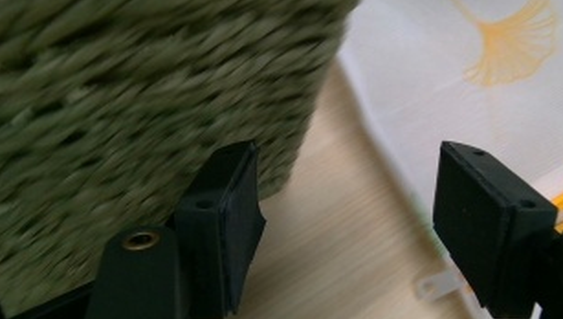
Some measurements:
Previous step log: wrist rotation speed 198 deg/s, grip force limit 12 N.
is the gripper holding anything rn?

No, nothing is gripped

Give the depth of the spot at pixel (547,187) relative to the camera.

Somewhere near 0.170 m.

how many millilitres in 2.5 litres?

2.5 litres is 2500 millilitres.

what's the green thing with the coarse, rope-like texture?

It looks like the side of a woven basket or similar container.

I'm trying to figure out if the spot seen at (521,43) or the spot at pixel (486,268) is closer to the camera. Which?

The spot at pixel (486,268).

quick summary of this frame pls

Two black gripper fingers are open over a light wood-look surface, with a green woven object on the left and a white item with a yellow leaf print on the right.

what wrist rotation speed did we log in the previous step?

The logged wrist rotation speed was 198 deg/s.

